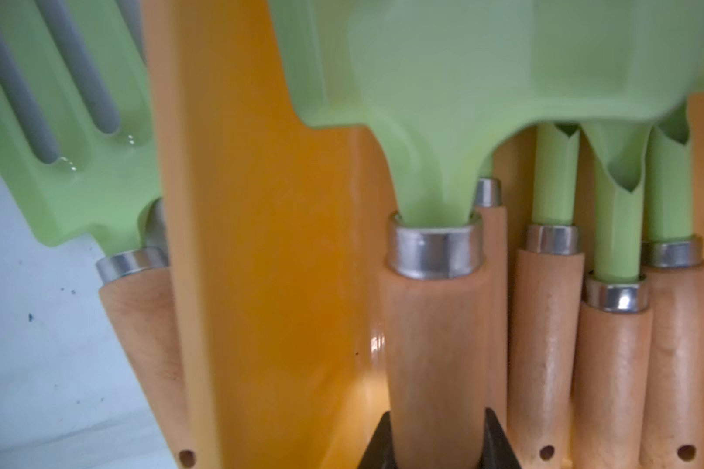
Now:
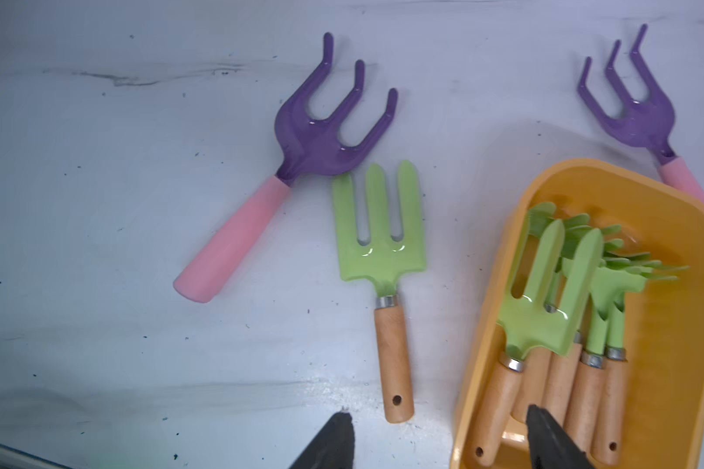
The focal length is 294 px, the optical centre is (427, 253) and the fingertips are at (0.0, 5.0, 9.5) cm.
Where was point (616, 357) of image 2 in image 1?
[678, 264]
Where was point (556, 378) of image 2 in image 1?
[536, 343]
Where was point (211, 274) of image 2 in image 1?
out of view
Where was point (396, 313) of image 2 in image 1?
[134, 289]
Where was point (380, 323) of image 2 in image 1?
[111, 317]
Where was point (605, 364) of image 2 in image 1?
[650, 292]
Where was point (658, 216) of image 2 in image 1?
out of view
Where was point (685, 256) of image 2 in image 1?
out of view
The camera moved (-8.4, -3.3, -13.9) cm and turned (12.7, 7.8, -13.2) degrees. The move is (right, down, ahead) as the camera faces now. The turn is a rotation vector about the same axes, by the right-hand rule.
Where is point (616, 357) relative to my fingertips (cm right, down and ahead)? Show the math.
Match in image 1: (678, 264)
Lens distortion: small, but non-square pixels can throw off triangulation
Estimated depth ≈ 23.3 cm
Right of the camera ≈ 15.0 cm
Down from the camera ≈ 7.8 cm
Offset = (right, down, depth) - fingertips = (15.0, 7.8, 23.3) - (0.0, 5.0, 9.5) = (15.0, 2.8, 13.8) cm
Between the fingers? no
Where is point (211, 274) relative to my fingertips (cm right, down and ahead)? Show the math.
Match in image 1: out of view, so can't triangulate
Estimated depth ≈ 21.5 cm
Right of the camera ≈ -15.9 cm
Down from the camera ≈ 1.4 cm
Offset = (right, down, depth) - fingertips = (-15.9, 1.4, 21.5) - (0.0, 5.0, 9.5) = (-15.9, -3.6, 12.0) cm
Between the fingers? no
